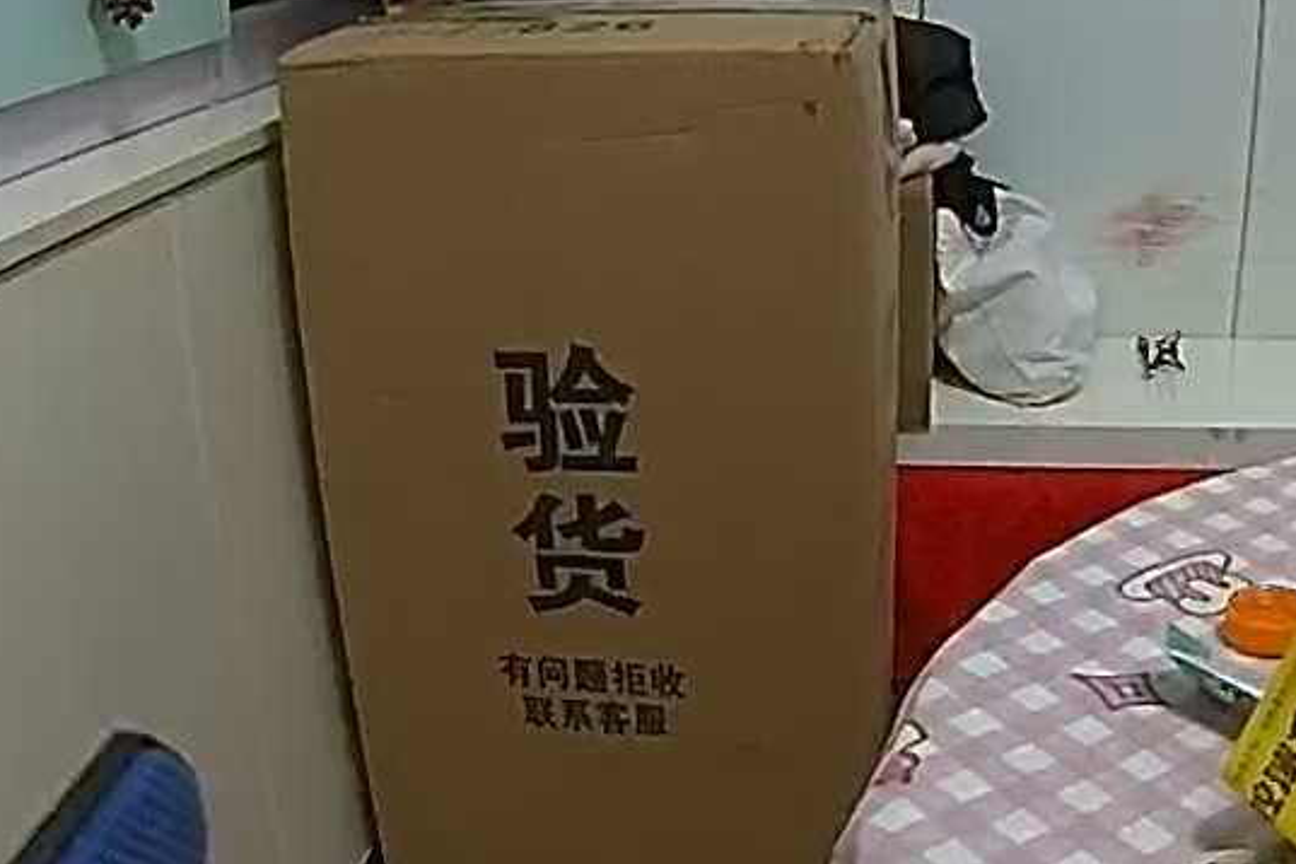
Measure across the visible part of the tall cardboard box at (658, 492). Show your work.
Real size ≈ 44.9 cm
Opposite edges: (324, 498), (891, 488)
Apparent size = √((891 − 324)² + (498 − 488)²) = 567 px
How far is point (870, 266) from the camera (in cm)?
106.9
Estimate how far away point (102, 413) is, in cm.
86.8
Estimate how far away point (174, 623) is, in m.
0.959
